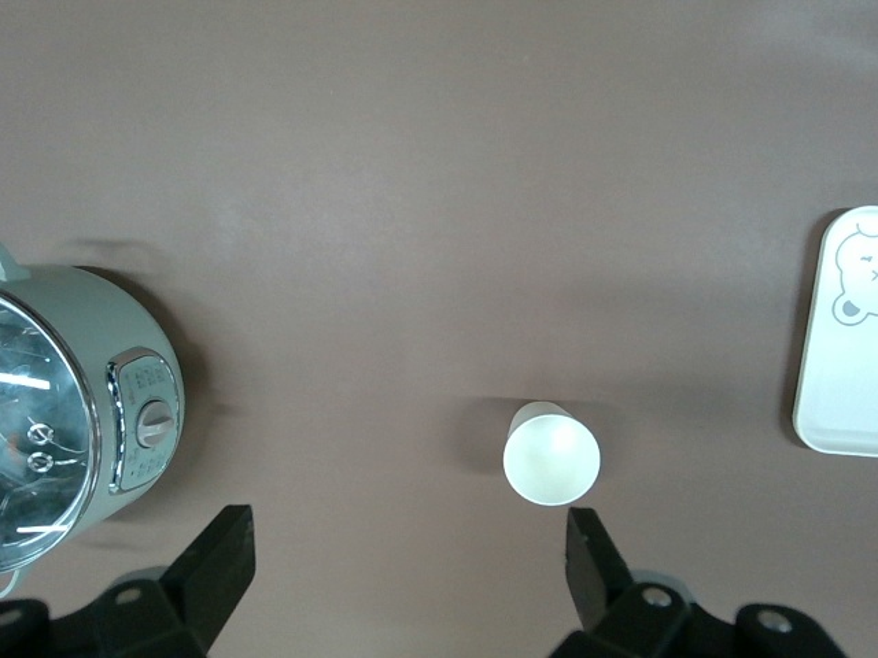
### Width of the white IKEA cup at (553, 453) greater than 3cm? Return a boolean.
true

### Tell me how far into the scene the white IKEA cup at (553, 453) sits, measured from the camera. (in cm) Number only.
42.4

